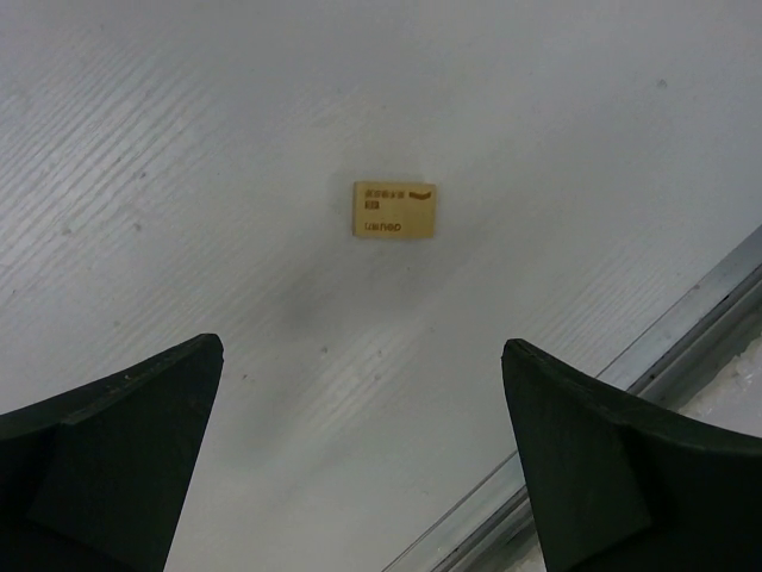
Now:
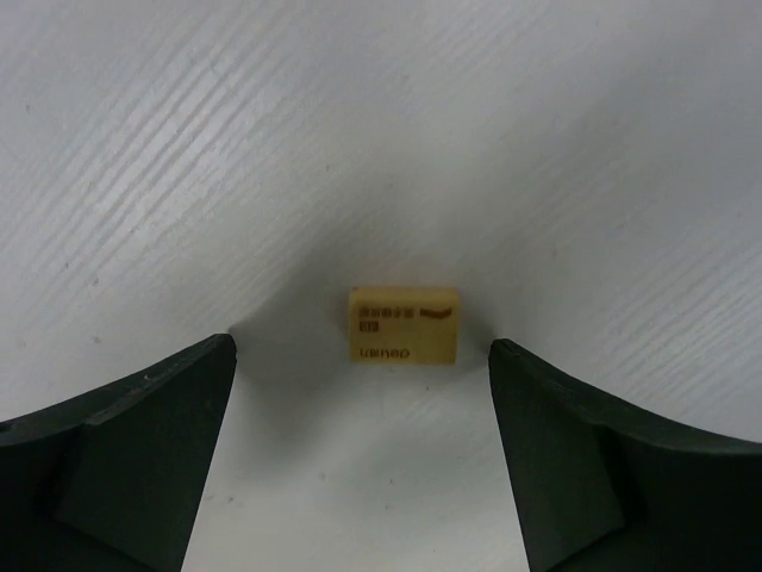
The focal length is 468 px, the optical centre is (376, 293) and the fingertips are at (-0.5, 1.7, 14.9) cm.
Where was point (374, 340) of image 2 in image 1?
[375, 216]
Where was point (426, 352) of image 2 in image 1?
[413, 226]
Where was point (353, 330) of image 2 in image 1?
[358, 210]
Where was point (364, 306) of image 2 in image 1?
[368, 189]
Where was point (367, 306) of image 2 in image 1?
[370, 189]
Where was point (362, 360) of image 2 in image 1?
[366, 233]
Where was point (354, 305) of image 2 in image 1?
[359, 191]
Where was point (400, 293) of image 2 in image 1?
[393, 182]
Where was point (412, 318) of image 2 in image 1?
[403, 199]
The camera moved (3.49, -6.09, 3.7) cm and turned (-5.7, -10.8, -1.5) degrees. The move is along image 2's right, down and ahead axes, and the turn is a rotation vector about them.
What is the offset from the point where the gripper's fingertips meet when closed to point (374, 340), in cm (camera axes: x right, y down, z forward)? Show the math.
In image 1: (375, 216)
Lens distortion: small
Corrected for the turn = (375, 216) rotated by (5.7, 10.8, 1.5) degrees = (468, 166)
Disparity in y = 166 - 340 = -174 px
Pixels from centre = 166 - 293 = -127 px
Depth = (focal length × move down - pixels from centre × move ahead) / disparity = (468 × (-6.09) - (-127) × 3.7) / (-174) = (-2850.12 - (-469.9)) / (-174) = -2380.22 / (-174) = 13.7 cm
Right of the camera = (x - centre x) × depth / focal length = (374 - 376) × 13.7 / 468 = -0.1 cm
Down from the camera = (y - centre y) × depth / focal length = (340 - 293) × 13.7 / 468 = 1.4 cm
Offset = (right, down, depth) - fingertips = (-0.1, 1.4, 13.7) - (-0.5, 1.7, 14.9) = (0.4, -0.3, -1.2) cm
Between the fingers? maybe
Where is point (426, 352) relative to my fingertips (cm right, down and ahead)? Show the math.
In image 1: (413, 226)
Lens distortion: small
Corrected for the turn = (413, 226) rotated by (5.7, 10.8, 1.5) degrees = (508, 177)
Disparity in y = 177 - 352 = -175 px
Pixels from centre = 177 - 293 = -116 px
Depth = (focal length × move down - pixels from centre × move ahead) / disparity = (468 × (-6.09) - (-116) × 3.7) / (-175) = (-2850.12 - (-429.2)) / (-175) = -2420.92 / (-175) = 13.8 cm
Right of the camera = (x - centre x) × depth / focal length = (426 - 376) × 13.8 / 468 = 1.5 cm
Down from the camera = (y - centre y) × depth / focal length = (352 - 293) × 13.8 / 468 = 1.7 cm
Offset = (right, down, depth) - fingertips = (1.5, 1.7, 13.8) - (-0.5, 1.7, 14.9) = (2.0, 0.0, -1.1) cm
Between the fingers? maybe
